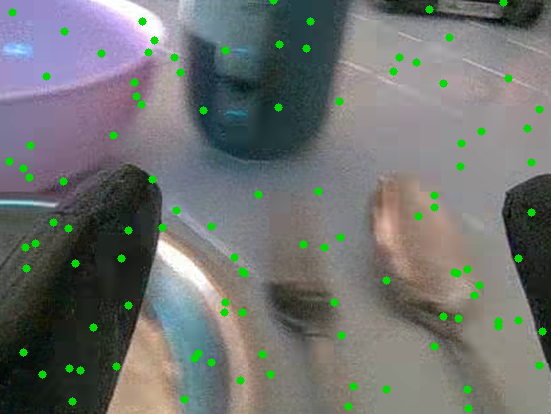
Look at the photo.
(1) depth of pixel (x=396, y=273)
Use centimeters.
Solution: 20.5 centimeters
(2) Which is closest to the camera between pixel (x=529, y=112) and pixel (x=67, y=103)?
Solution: pixel (x=67, y=103)
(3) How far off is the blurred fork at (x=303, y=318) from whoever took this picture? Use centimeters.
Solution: 19.2 centimeters
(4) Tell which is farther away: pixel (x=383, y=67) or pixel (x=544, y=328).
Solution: pixel (x=383, y=67)
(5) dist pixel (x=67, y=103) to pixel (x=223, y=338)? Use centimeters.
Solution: 9.3 centimeters
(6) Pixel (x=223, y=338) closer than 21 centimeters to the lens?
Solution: yes
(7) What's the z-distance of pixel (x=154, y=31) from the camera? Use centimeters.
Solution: 23.0 centimeters
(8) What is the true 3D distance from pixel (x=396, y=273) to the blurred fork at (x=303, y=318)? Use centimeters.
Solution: 4.0 centimeters
